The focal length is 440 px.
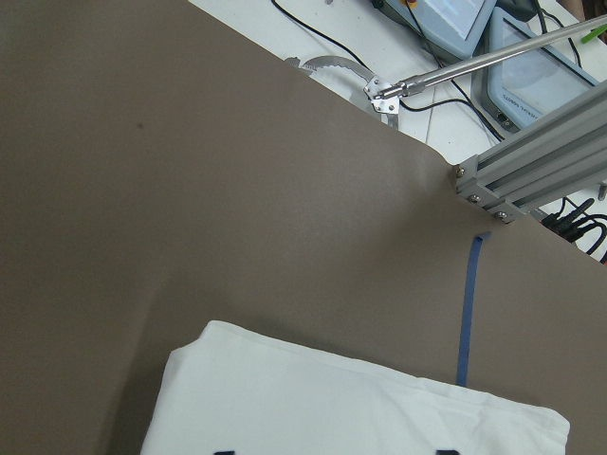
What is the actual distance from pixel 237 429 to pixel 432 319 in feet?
0.545

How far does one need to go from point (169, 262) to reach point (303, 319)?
90mm

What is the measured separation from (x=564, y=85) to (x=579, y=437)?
1.872ft

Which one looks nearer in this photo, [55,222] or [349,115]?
[55,222]

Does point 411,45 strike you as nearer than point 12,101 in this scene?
No

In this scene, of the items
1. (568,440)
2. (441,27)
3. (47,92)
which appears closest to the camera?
(47,92)

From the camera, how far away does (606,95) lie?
0.928 feet

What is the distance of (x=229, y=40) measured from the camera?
13.01 inches

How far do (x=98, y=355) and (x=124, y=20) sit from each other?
0.711 ft

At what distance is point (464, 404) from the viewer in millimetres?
315

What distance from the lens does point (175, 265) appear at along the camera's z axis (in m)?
0.255

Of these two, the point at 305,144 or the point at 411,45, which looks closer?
the point at 305,144

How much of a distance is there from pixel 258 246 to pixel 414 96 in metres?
0.389

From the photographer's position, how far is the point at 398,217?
13.79 inches

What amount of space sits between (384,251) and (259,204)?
0.103 m

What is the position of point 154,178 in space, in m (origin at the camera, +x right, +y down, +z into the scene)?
(-0.091, -0.031, 0.267)

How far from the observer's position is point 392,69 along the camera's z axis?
57.5 centimetres

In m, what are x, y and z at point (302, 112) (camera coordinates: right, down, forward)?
(-0.001, -0.091, 0.340)

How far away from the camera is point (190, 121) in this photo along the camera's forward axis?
292 mm

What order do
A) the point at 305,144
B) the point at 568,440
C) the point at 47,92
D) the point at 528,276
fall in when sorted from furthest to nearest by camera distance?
the point at 528,276
the point at 568,440
the point at 305,144
the point at 47,92

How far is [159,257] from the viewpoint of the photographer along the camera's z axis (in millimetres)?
253

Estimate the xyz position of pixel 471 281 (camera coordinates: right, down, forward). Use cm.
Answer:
(13.8, 4.2, 36.4)

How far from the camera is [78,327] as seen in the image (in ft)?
0.728
